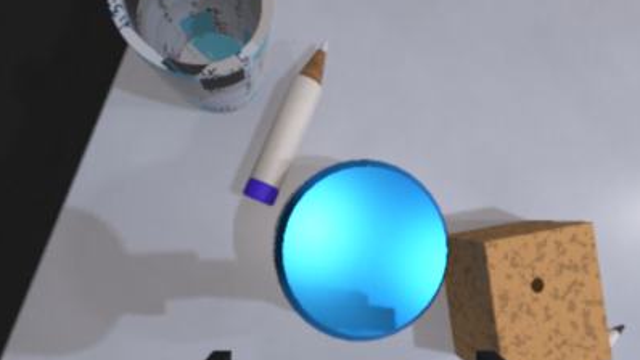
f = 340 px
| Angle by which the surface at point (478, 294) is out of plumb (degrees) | 0° |
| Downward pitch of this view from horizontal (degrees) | 79° |
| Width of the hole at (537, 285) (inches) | 0.3 inches |
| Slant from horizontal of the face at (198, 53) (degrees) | 0° |
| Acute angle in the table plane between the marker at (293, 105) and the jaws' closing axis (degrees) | 67° |
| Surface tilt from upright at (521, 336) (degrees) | 90° |
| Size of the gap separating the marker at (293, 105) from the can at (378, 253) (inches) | 0.2 inches |
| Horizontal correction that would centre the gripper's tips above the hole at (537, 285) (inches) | 3.9 inches |
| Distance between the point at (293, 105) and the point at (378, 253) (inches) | 3.3 inches |
